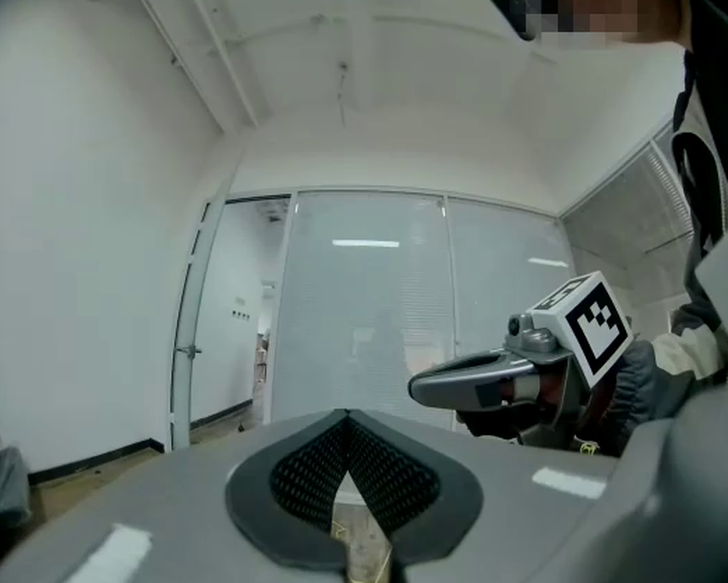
Depth of the spot at pixel column 516, row 367 from the viewer in m?
Answer: 0.14
Can you tell me whether the spot at pixel column 286, row 212 or the spot at pixel column 388, row 349 is closer to the camera?
Answer: spot at pixel column 388, row 349
Please report the distance between the lens and the spot at pixel column 294, row 269. (in m)
Answer: 1.45
the depth at the spot at pixel column 289, row 145 in m?
Answer: 1.79
Looking at this photo, what's the depth of the spot at pixel column 445, row 304 in m?
Answer: 1.40
